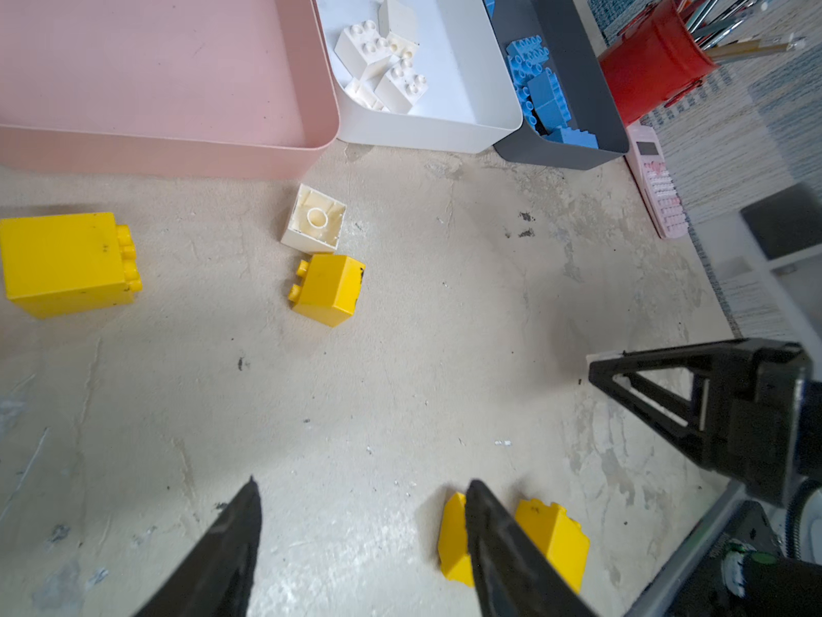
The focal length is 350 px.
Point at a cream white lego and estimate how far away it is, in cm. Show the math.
Position in the image: (312, 234)
Edge pixels: (306, 252), (326, 195)
Apparent size = √((326 - 306)² + (252 - 195)²) = 60 px
Real size ≈ 3.6 cm
Depth = focal length × real size / apparent size = 350 × 3.6 / 60 = 21.0 cm
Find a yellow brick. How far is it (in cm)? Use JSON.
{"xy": [69, 255], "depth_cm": 14.3}
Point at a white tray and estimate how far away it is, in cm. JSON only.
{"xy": [466, 75], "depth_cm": 34.8}
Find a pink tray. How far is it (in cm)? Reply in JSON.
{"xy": [106, 86], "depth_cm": 19.6}
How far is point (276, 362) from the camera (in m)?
0.199
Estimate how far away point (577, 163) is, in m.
0.381
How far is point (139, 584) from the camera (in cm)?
14.9
